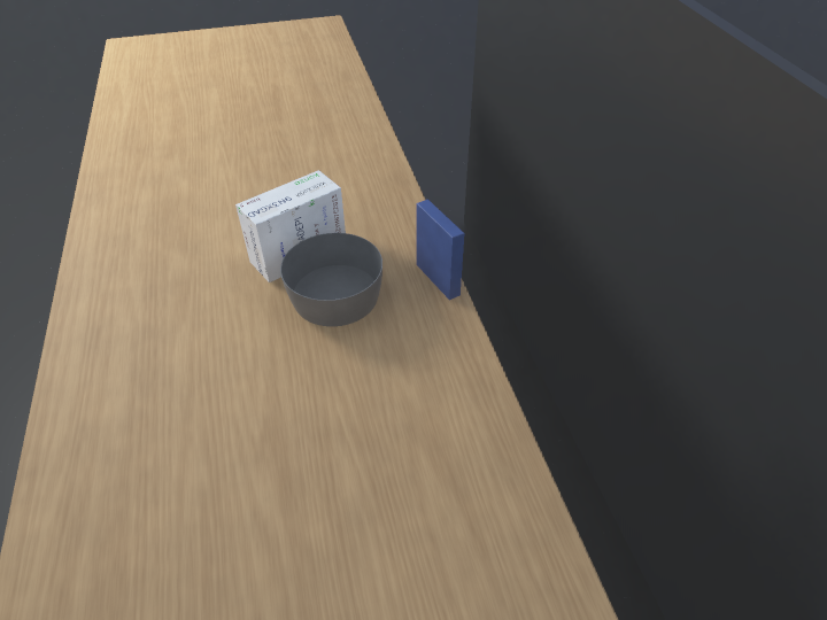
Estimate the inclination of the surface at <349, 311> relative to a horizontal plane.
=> 81°
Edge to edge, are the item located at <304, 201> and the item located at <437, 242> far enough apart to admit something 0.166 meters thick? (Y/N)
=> N
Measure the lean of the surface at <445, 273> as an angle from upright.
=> 0°
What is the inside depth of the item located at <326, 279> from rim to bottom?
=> 0.049 meters
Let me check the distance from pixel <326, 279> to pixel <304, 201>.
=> 0.106 meters
